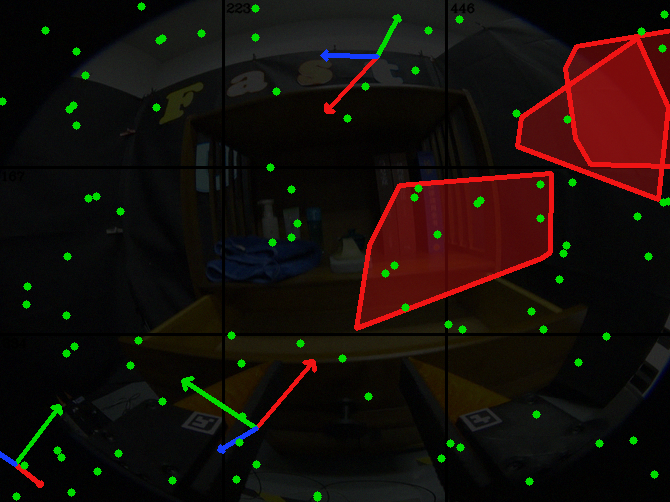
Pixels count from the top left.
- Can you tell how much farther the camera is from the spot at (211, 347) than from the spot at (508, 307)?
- about 0.078 m
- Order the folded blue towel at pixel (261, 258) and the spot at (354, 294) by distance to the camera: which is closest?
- the folded blue towel at pixel (261, 258)
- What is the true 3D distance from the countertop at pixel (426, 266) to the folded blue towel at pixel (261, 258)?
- about 0.287 m
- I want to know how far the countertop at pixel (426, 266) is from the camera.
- about 0.400 m
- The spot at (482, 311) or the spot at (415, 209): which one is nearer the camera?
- the spot at (482, 311)
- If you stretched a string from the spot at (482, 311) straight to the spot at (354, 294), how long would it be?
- about 0.261 m
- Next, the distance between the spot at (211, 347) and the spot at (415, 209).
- about 0.572 m
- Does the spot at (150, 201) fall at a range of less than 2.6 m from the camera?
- yep
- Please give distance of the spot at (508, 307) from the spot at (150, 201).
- about 1.560 m
